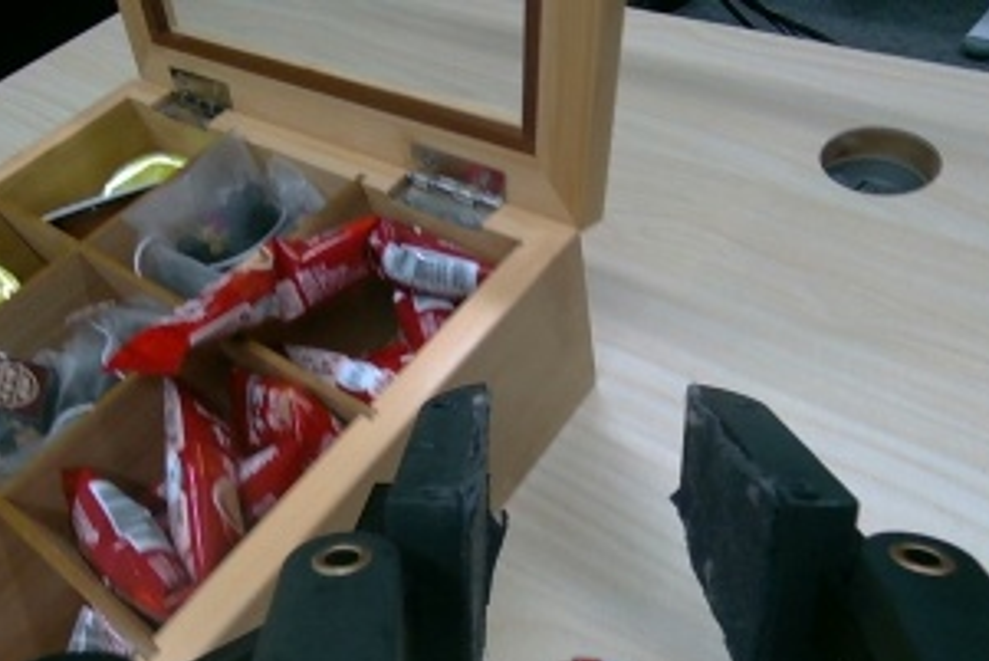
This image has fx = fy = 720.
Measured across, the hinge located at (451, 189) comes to 2 centimeters.
